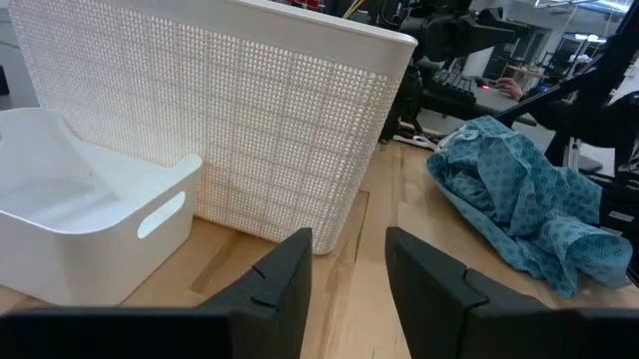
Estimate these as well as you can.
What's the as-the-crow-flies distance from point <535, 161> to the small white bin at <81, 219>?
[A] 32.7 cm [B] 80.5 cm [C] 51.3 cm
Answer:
[C]
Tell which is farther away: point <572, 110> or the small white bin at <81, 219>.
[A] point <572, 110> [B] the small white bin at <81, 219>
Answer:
[A]
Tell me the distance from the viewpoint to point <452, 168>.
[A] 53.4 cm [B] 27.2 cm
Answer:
[A]
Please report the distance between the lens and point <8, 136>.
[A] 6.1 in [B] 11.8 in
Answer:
[B]
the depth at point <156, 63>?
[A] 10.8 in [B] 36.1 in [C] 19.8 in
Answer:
[A]
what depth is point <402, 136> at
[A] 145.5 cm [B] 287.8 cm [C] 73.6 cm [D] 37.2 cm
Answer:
[C]
